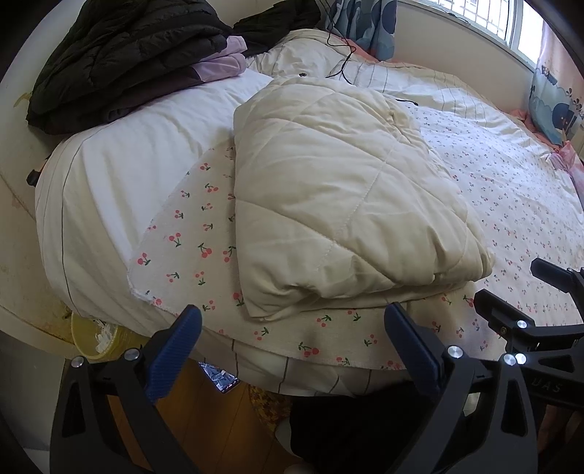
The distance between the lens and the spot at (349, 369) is 18.4 cm.
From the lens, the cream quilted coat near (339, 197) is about 14.7 cm away.
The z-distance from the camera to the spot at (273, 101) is 22.1 cm.
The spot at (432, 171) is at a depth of 19.1 cm.
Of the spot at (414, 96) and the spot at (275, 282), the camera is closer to the spot at (275, 282).
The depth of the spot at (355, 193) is 14.9 cm.
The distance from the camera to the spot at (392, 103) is 23.8 cm.
